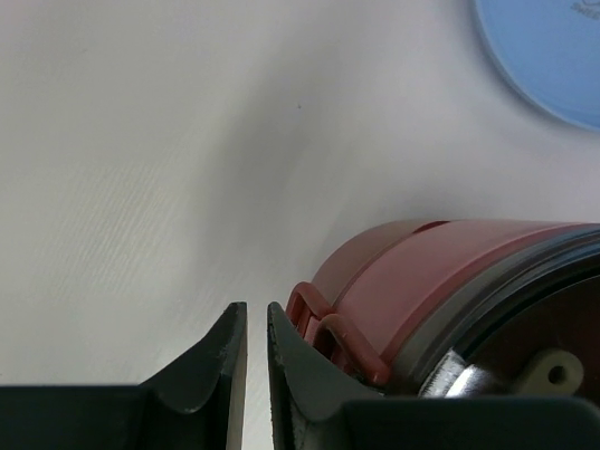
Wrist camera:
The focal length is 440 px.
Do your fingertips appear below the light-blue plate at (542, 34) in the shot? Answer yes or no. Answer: yes
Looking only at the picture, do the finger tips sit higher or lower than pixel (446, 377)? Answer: higher
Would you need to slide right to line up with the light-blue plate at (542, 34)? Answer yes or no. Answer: yes
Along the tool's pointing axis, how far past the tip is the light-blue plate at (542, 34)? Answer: 7.8 in
